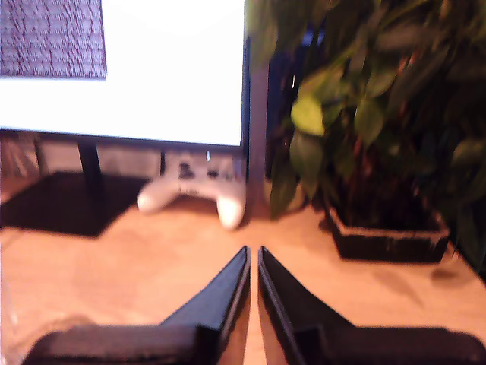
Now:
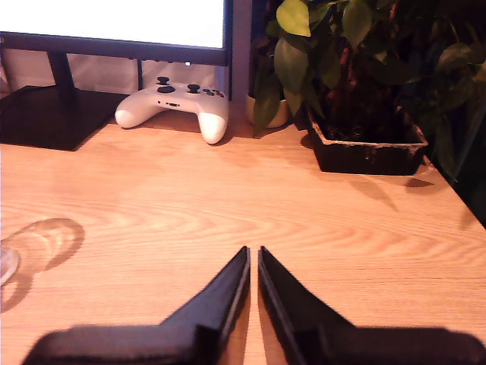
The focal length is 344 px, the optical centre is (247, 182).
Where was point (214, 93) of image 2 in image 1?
[232, 179]
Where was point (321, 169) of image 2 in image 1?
[341, 258]
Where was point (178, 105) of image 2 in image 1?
[197, 192]
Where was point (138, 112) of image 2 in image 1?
[159, 199]
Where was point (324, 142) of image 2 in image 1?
[343, 232]
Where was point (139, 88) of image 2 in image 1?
[161, 173]
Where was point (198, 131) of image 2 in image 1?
[217, 217]
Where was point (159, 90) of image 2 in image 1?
[180, 177]
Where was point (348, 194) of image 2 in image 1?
[371, 287]
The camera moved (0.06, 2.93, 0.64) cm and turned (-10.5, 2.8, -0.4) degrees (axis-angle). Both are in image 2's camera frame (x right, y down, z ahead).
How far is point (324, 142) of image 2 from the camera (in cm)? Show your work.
In image 1: (343, 232)
Lens distortion: small
Corrected for the turn = (343, 232) rotated by (10.5, -2.8, 0.4) degrees = (324, 169)
Shift in y = 169 - 142 = 27 px
Pixels from centre = 169 - 182 = -13 px
Depth = (focal length * move down - pixels from centre * move ahead) / shift = (344 * 2.93 - (-13) * 0.64) / 27 = (1007.92 - (-8.32)) / 27 = 1016.24 / 27 = 37.6 cm
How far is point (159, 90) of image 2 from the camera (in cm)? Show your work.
In image 1: (180, 177)
Lens distortion: small
Corrected for the turn = (180, 177) rotated by (10.5, -2.8, 0.4) degrees = (161, 112)
Shift in y = 112 - 90 = 22 px
Pixels from centre = 112 - 182 = -70 px
Depth = (focal length * move down - pixels from centre * move ahead) / shift = (344 * 2.93 - (-70) * 0.64) / 22 = (1007.92 - (-44.8)) / 22 = 1052.72 / 22 = 47.9 cm
